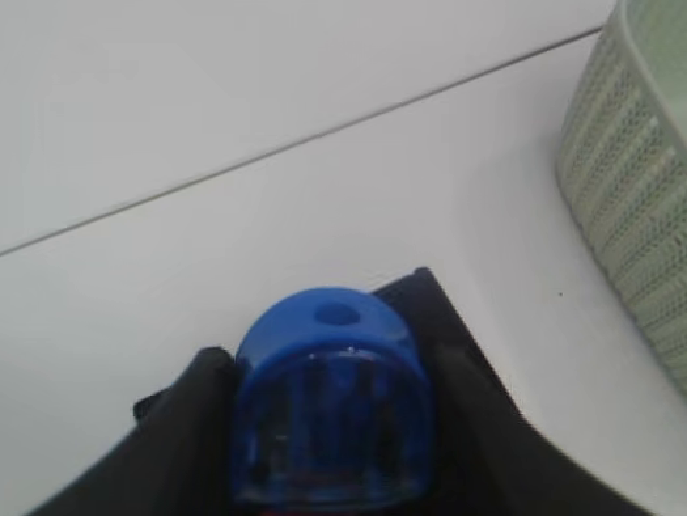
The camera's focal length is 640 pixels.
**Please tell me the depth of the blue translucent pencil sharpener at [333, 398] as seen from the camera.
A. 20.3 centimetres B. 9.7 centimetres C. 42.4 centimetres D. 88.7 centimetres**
B

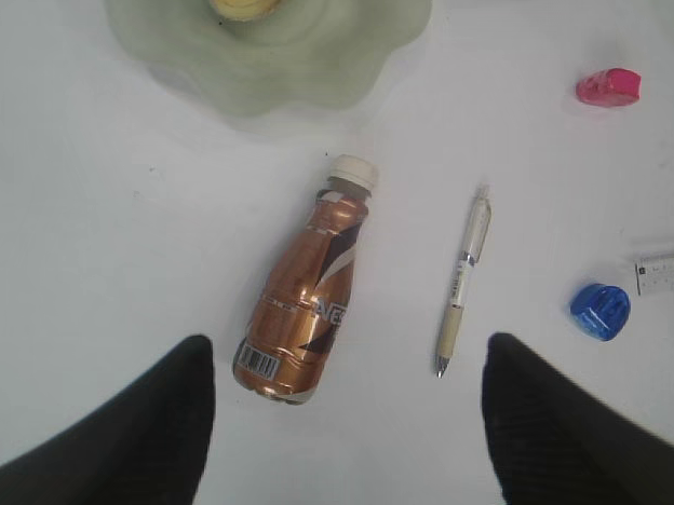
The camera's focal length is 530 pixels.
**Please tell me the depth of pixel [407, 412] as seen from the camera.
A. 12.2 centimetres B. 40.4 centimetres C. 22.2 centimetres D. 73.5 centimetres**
B

